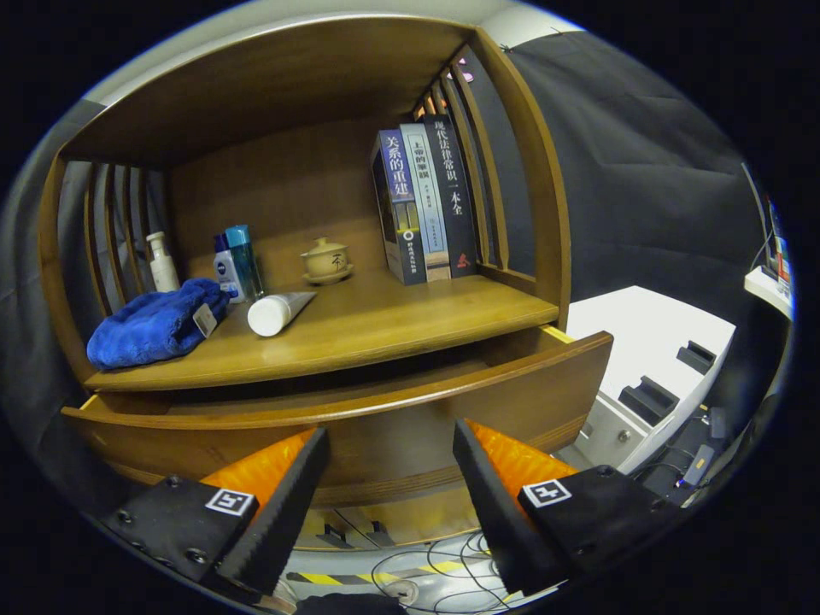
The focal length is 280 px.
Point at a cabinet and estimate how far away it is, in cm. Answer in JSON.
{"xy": [547, 188], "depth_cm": 17.9}
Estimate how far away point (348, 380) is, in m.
0.381
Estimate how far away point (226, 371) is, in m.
0.202
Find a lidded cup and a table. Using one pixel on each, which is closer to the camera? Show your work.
Lidded cup: at (326, 259), depth ≈ 43.9 cm
Table: at (387, 329), depth ≈ 23.8 cm
Compare the depths: 23.8 < 43.9
Closer to the camera: table
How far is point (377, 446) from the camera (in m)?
0.141
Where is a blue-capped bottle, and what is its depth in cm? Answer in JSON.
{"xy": [242, 260], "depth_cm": 41.7}
